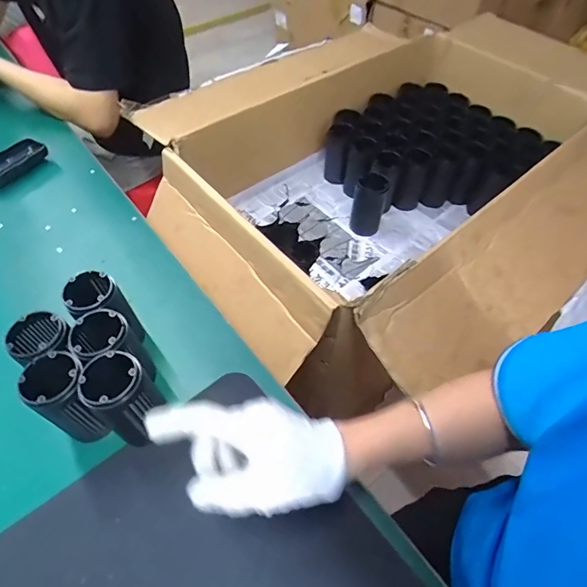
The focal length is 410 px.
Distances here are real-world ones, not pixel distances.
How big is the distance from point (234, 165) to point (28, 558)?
66.5 centimetres

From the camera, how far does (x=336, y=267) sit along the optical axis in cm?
71.1

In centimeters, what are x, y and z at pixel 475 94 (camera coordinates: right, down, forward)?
(39.1, -42.7, 88.2)

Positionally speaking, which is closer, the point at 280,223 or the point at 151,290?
the point at 151,290

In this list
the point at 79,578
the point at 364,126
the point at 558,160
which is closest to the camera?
the point at 79,578

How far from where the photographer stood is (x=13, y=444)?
0.48m

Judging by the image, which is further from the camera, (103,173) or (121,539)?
(103,173)

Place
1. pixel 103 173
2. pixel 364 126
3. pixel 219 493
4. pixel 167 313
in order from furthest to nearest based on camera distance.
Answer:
pixel 364 126 > pixel 103 173 > pixel 167 313 > pixel 219 493

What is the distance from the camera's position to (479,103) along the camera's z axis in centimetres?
89.7

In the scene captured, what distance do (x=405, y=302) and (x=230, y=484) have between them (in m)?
0.28

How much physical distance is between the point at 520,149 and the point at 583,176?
174 millimetres

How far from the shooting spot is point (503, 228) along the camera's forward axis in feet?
1.86

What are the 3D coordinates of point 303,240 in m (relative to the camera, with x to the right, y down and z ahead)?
(0.018, -0.095, 0.743)

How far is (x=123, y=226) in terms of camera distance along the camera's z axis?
0.62 metres

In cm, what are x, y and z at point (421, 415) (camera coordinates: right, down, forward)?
(11.5, 11.0, 37.1)

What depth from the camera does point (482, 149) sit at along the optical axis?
30.23 inches

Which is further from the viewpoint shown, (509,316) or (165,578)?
(509,316)

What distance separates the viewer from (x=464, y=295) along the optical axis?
51.0 centimetres

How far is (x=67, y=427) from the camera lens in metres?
0.41

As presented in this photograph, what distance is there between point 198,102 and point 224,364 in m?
0.56

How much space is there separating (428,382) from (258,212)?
1.499 ft

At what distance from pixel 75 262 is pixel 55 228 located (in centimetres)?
7.9

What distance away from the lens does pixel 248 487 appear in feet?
0.99
